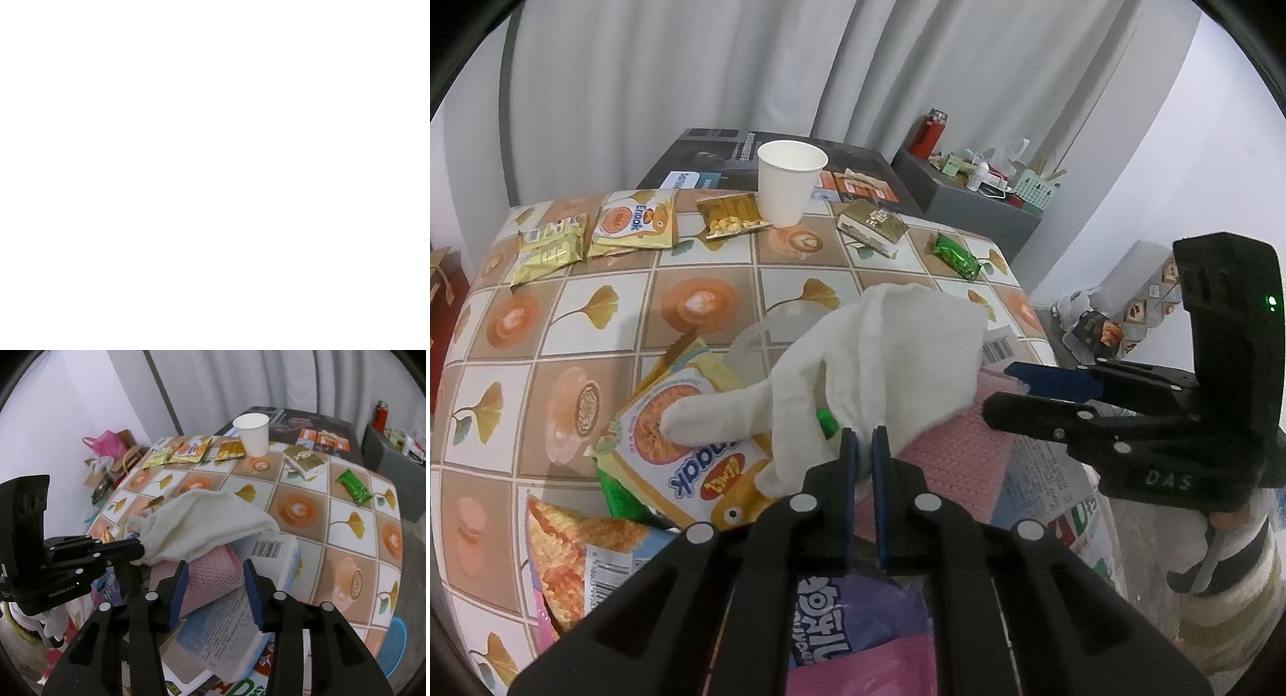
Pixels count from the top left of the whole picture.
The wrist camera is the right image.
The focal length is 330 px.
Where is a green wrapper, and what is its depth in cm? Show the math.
Position in the image: (956, 258)
Endpoints: (934, 237), (980, 275)
Size in the image = √((980 - 934)² + (275 - 237)²) = 60 px
Actual size ≈ 7.4 cm
Distance = focal length · actual size / size in the image = 330 · 7.4 / 60 = 40.7 cm
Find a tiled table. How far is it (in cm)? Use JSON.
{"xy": [590, 300], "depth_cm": 21.2}
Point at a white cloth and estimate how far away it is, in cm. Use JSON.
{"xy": [885, 354], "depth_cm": 14.3}
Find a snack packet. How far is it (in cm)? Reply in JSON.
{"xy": [686, 444], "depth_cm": 13.0}
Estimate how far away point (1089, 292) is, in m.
1.414
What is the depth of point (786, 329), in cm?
26.1
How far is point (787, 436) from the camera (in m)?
0.126
